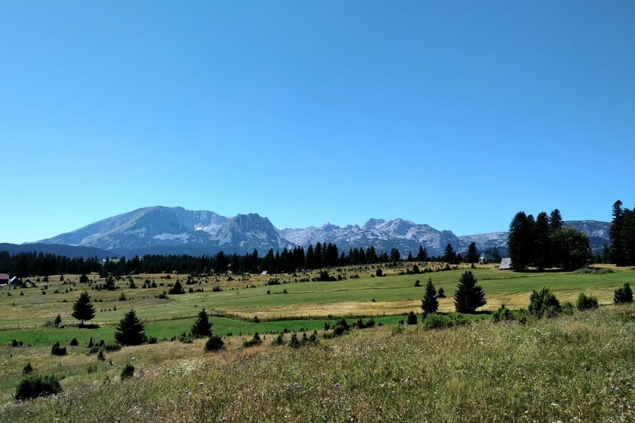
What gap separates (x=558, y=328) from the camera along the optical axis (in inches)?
449

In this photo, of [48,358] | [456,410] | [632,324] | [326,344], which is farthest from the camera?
[48,358]

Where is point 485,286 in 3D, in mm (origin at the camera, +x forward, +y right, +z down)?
(77772, 35082, 15857)

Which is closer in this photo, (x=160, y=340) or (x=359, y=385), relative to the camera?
(x=359, y=385)

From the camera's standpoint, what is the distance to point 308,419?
575 centimetres

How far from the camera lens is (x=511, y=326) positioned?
42.6 ft

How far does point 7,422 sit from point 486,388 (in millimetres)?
11208

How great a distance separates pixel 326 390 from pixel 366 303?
6368 centimetres

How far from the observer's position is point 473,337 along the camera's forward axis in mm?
11592

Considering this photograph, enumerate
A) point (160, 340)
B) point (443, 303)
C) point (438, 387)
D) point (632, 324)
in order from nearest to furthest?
point (438, 387)
point (632, 324)
point (160, 340)
point (443, 303)

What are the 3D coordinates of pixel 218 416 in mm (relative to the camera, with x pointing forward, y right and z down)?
(6330, -1715, 3546)

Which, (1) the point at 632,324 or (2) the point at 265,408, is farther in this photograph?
(1) the point at 632,324

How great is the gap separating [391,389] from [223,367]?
22.2 ft

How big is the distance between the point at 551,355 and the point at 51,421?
11.2 meters

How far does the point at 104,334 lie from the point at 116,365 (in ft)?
114

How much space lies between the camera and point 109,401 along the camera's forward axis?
8784 mm

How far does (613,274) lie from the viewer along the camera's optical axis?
76.5 meters

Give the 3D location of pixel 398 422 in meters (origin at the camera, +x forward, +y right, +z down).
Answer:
(5.26, 1.14, 3.00)

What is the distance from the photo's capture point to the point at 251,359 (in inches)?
496

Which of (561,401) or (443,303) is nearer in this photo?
(561,401)

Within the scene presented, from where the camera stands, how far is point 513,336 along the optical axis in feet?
36.1

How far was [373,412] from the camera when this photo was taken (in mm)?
5619

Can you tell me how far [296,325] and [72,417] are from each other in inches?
1810
